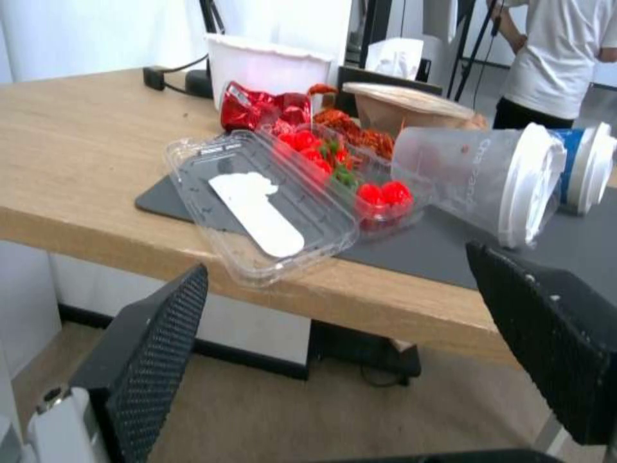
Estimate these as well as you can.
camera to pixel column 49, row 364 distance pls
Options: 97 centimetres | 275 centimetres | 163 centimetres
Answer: 97 centimetres
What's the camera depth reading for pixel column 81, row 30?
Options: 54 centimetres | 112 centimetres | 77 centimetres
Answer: 77 centimetres
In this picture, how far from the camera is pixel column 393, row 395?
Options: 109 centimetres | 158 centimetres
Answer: 109 centimetres
